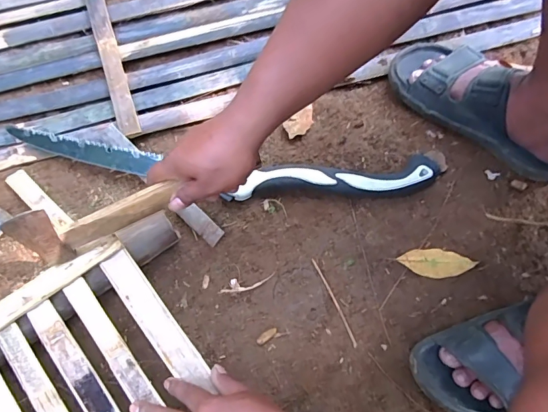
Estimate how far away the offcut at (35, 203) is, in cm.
57.0
